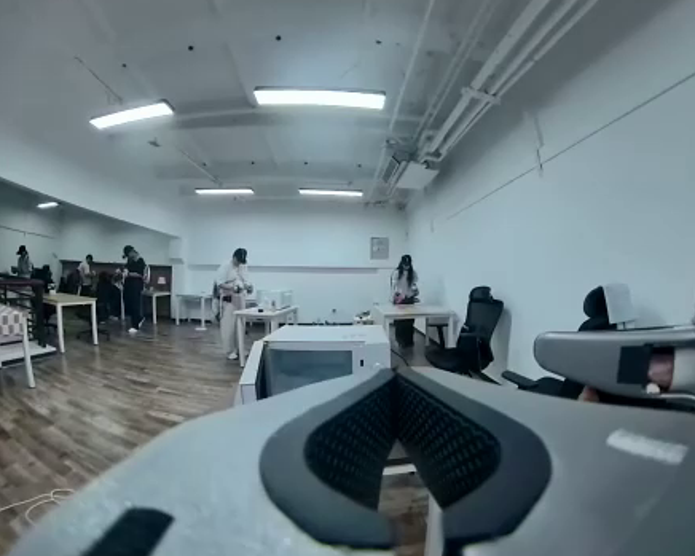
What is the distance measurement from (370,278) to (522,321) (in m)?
3.900

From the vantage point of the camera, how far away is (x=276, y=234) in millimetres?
5521

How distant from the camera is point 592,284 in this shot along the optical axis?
1.094 m

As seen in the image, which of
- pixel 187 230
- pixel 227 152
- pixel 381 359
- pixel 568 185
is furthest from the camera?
pixel 187 230

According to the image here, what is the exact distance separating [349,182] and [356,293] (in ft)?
8.164

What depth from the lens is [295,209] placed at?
550.8cm

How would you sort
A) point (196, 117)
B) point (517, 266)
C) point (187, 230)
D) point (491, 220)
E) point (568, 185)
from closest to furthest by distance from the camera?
point (568, 185) < point (517, 266) < point (491, 220) < point (196, 117) < point (187, 230)

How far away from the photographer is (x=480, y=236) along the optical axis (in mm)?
2483

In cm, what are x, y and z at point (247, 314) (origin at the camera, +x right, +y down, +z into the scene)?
(-129.4, 48.3, 308.2)

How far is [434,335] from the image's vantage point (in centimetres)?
399.5

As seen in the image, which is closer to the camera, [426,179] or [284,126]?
[284,126]

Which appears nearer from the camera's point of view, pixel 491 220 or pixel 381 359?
pixel 381 359

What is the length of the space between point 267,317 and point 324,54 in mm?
3144

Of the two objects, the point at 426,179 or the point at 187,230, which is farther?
the point at 187,230

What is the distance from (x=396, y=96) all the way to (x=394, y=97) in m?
0.035

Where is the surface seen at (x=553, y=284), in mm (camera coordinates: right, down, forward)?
(1564, 83, 1442)

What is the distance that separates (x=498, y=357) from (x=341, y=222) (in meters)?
4.338

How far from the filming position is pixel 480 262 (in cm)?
250.3

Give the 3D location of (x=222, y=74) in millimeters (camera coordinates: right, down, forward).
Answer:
(-1612, -2384, 2204)

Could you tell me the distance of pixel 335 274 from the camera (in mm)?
5539

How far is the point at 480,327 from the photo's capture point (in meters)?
2.141

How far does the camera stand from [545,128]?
1320mm

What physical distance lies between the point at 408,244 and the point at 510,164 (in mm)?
3588
